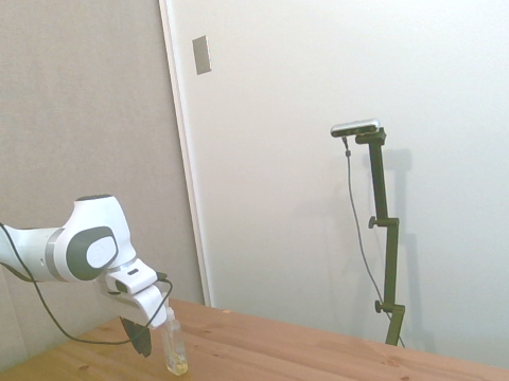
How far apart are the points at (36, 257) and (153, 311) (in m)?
0.218
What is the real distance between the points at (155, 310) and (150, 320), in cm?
1.9
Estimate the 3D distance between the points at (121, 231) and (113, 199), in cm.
5.9
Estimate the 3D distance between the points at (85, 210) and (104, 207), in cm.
3.3
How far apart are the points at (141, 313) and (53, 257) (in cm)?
19.3
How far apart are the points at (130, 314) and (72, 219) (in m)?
0.220
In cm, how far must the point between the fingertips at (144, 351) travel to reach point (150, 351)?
2.1
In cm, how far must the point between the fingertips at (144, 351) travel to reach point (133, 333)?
4.7
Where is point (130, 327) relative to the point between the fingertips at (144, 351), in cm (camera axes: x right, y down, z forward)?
-2.5, -5.4, -1.7
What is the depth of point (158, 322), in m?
0.777
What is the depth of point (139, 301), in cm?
75.5
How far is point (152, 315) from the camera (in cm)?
76.7
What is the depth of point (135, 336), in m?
0.882
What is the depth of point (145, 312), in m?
0.762
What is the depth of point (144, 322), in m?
0.788
